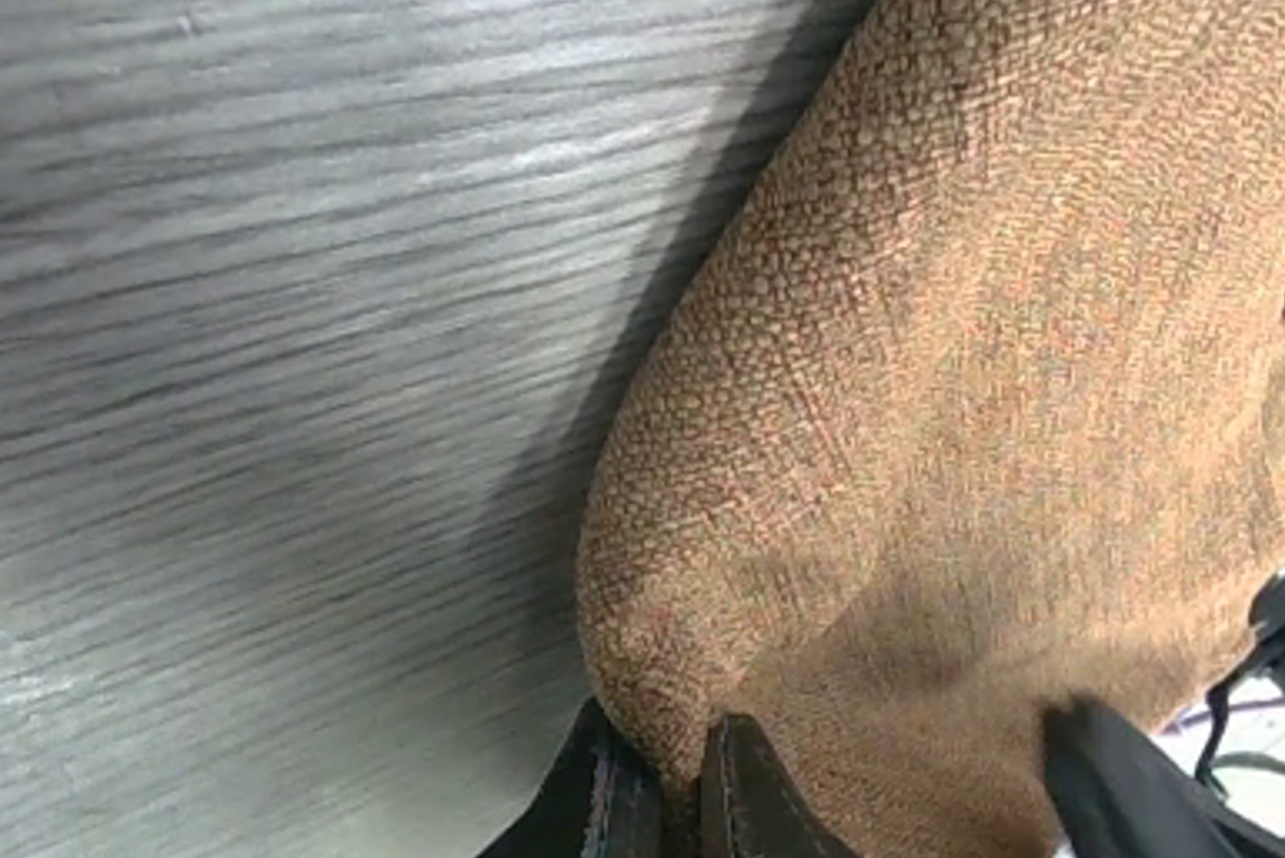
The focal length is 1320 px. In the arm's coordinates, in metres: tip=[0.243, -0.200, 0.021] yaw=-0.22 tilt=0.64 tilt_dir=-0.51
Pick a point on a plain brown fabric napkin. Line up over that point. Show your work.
Plain brown fabric napkin: pixel (1199, 248)
Where the gripper would land: (615, 642)
Error right in the picture ≈ 0.075 m
Error up in the picture ≈ 0.028 m
Picture right, in the arm's axes = (cos(yaw), sin(yaw)) = (cos(-0.22), sin(-0.22)) = (0.976, -0.218)
Picture up, in the arm's axes = (-sin(yaw), cos(yaw)) = (0.218, 0.976)
Move = error right × picture right + error up × picture up = 0.075 × (0.976, -0.218) + 0.028 × (0.218, 0.976) = (0.079, 0.011) m
Goal = tip + move = (0.243, -0.200) + (0.079, 0.011) = (0.322, -0.189) m
Distance to move = √(0.079² + 0.011²) = 0.080 m
Lined up before moving (within 0.02 m)? 0.080 ≥ 0.02, so no
